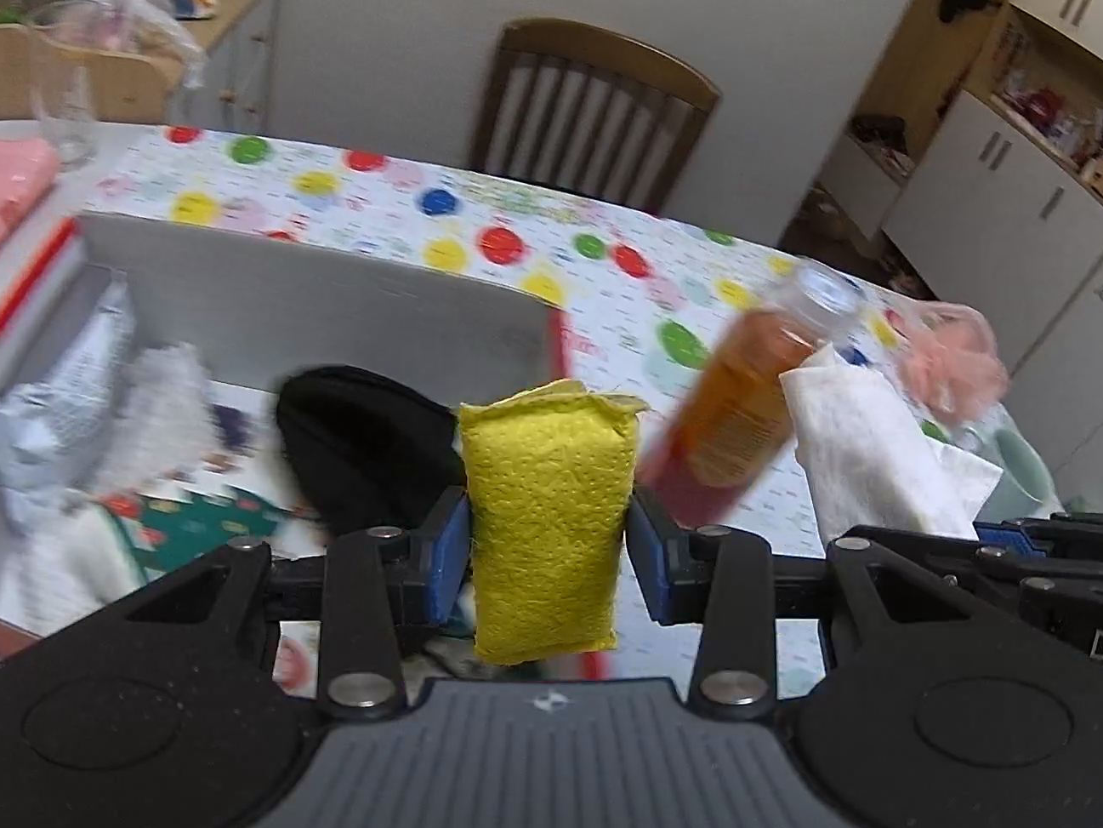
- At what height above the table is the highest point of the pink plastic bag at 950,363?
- Its top is 0.086 m up.
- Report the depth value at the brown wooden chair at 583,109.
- 1.215 m or so.
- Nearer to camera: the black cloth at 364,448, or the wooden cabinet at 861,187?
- The closer one is the black cloth.
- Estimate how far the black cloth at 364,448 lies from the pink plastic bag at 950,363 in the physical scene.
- About 0.563 m.
